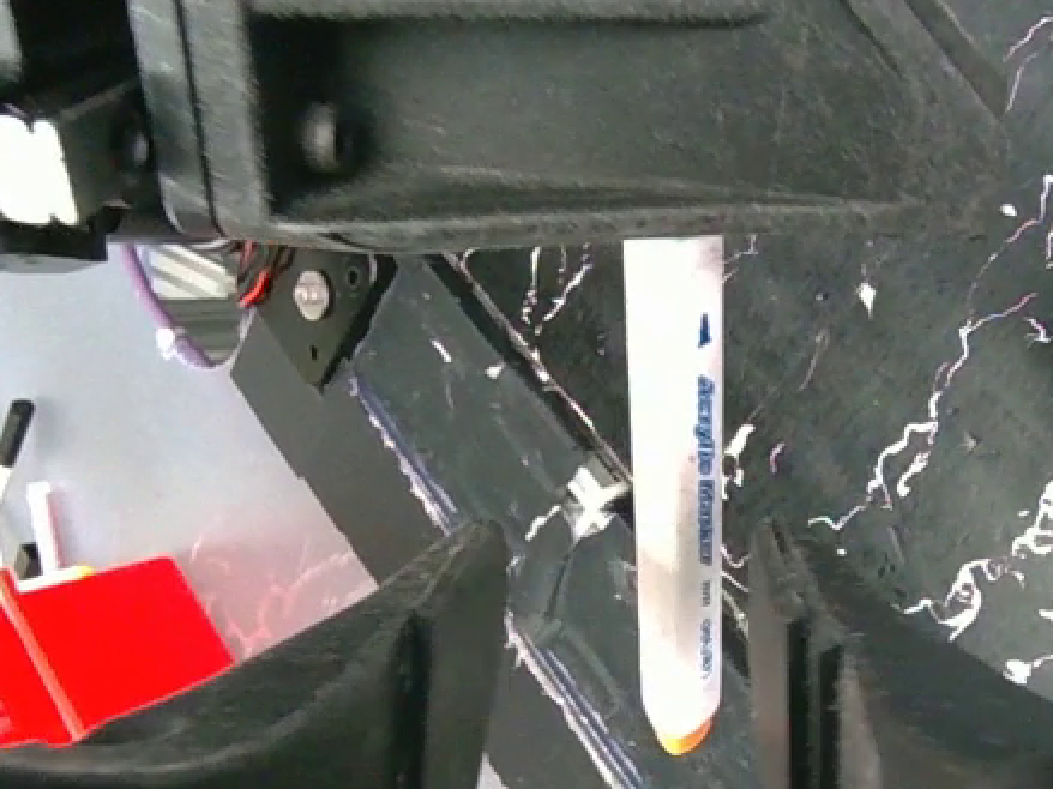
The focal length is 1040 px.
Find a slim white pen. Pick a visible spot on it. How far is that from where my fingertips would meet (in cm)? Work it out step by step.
Where the fingertips would meet: at (624, 538), depth ≈ 14.9 cm
Slim white pen: at (670, 264), depth ≈ 12.9 cm
Forward = object depth − fingertip depth = 12.9 − 14.9 = -2.0 cm
Right of the fingertips ≈ 0.7 cm
Down from the fingertips ≈ -3.6 cm
Distance = √(forward² + right² + down²) = √((-2.0)² + 0.7² + (-3.6)²) = 4.2 cm
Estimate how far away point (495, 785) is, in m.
0.388
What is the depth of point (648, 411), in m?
0.142
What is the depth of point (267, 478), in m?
0.456
